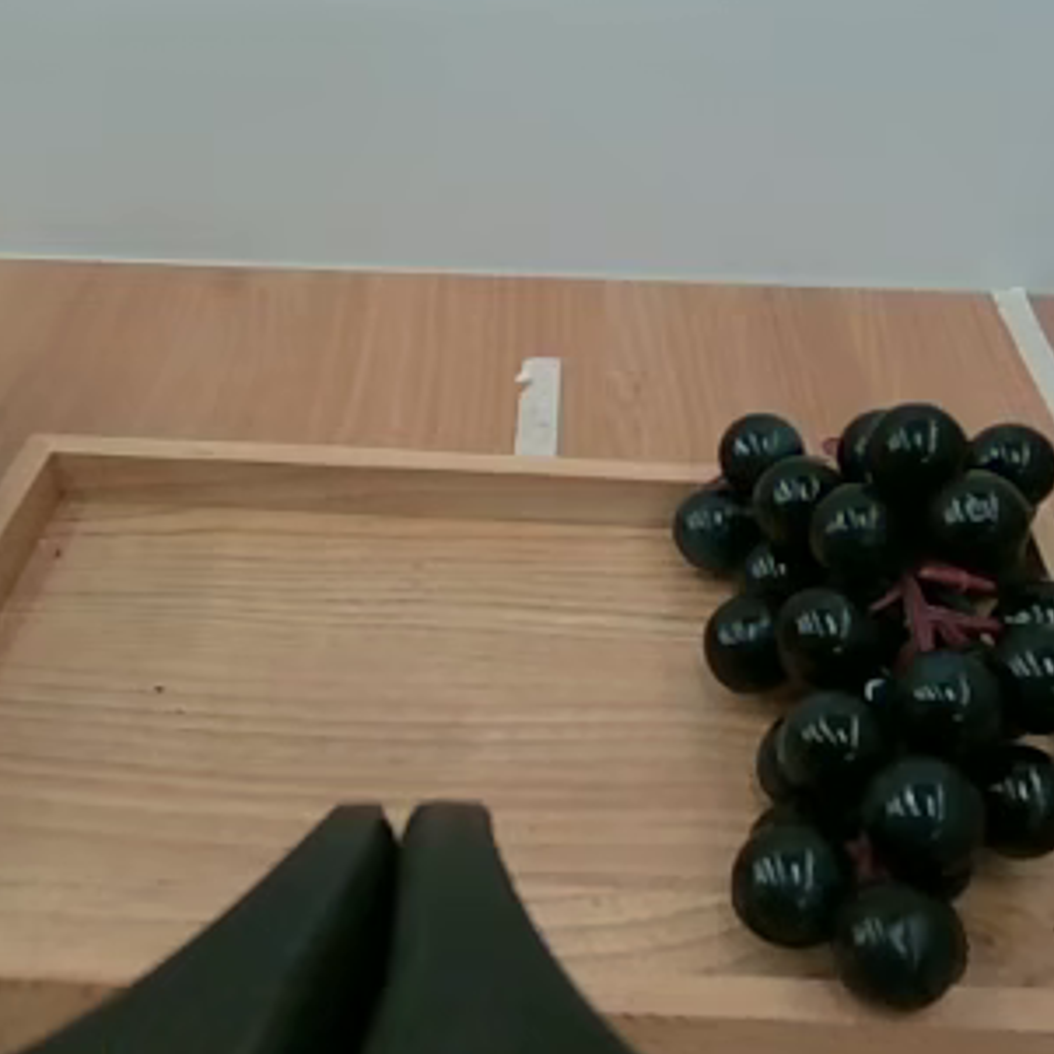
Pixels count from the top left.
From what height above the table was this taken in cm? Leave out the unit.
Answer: 21.9
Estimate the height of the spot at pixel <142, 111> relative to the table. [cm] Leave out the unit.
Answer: 5.6
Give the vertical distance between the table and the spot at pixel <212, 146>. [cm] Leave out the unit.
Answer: 4.4
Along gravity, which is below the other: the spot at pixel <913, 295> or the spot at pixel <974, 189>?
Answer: spot at pixel <913, 295>
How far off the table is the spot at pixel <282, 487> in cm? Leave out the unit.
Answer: 1.6
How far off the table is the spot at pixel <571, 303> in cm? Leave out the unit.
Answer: 0.0
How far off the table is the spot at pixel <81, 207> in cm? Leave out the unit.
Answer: 2.0
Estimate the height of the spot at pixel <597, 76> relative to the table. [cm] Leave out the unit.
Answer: 7.2
